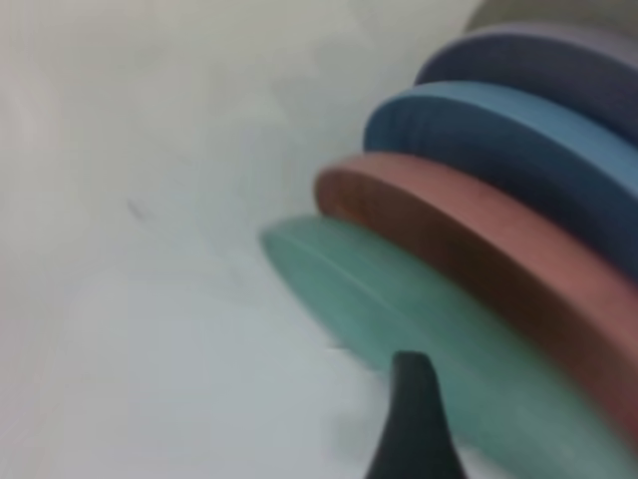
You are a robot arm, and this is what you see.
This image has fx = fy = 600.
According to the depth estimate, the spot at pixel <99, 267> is 15.4 inches from the camera.
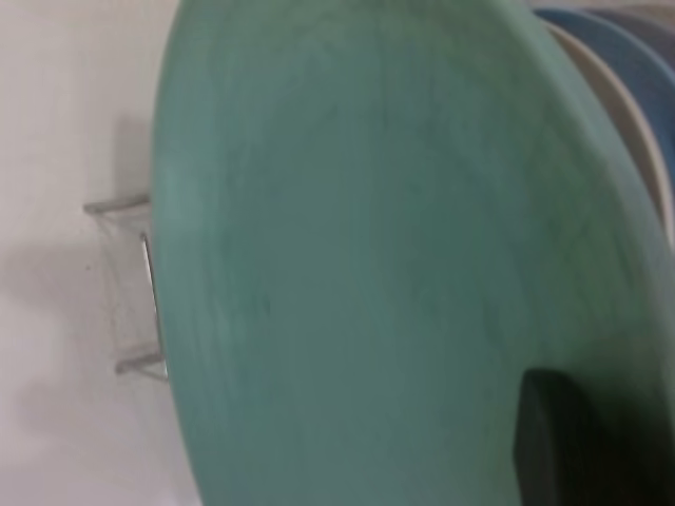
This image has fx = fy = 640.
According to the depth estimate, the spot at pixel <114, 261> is 13.7 inches from the camera.
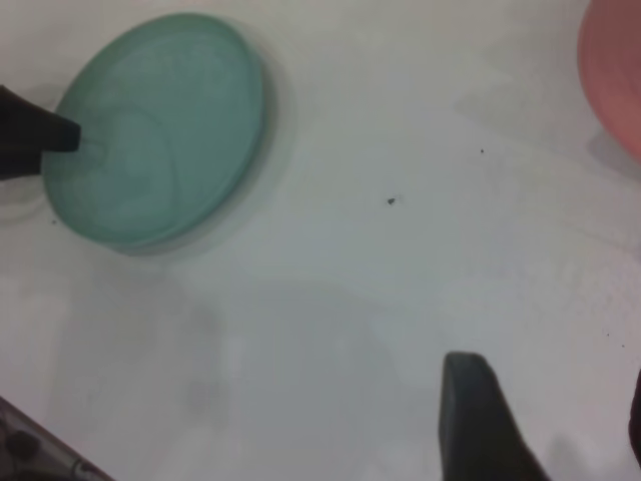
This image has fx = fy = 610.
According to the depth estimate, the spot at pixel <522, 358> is 13.5 inches from the camera.
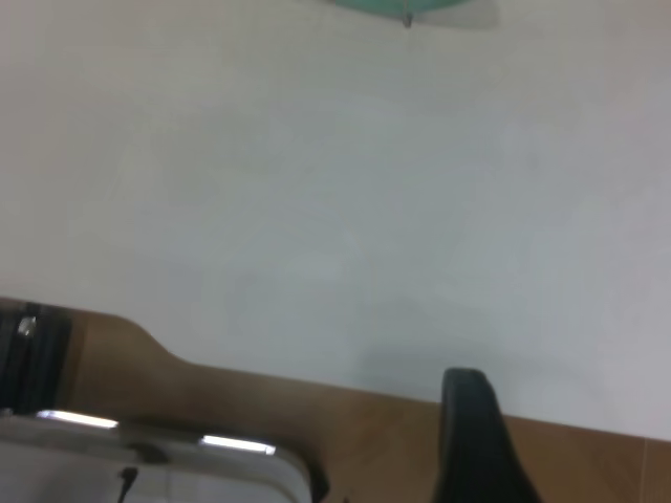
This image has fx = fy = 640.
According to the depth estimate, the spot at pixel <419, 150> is 18.5 inches from the camera.
